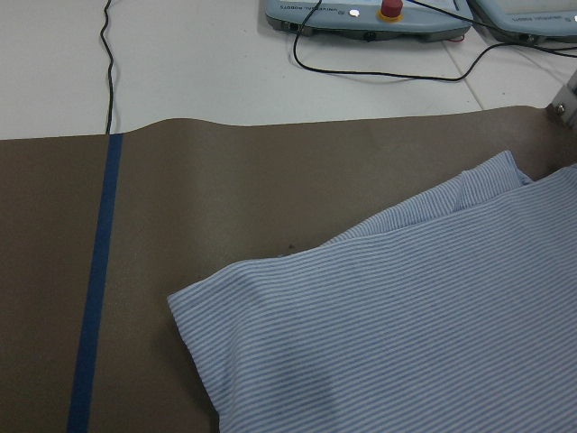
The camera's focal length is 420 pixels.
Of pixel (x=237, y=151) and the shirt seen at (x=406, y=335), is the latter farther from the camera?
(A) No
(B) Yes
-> A
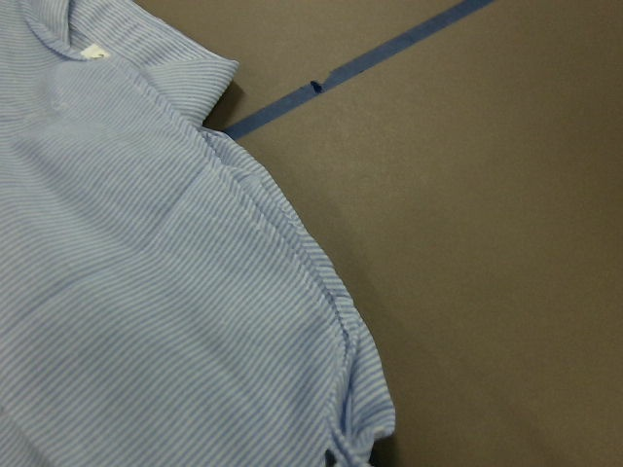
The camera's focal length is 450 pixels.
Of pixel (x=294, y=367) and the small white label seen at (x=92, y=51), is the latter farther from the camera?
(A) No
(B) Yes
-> B
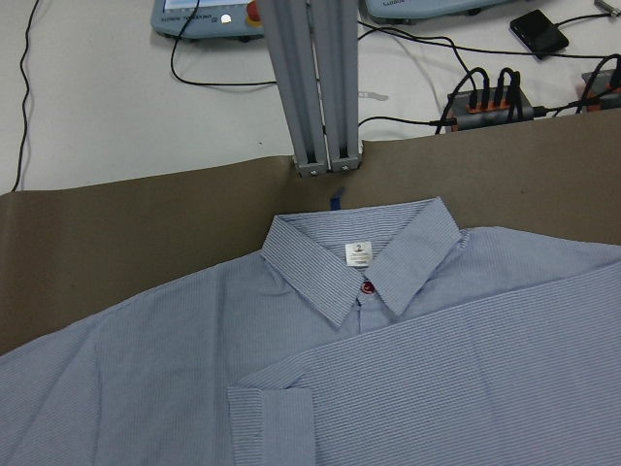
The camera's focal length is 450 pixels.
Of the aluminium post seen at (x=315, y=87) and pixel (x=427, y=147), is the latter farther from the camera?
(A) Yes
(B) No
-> A
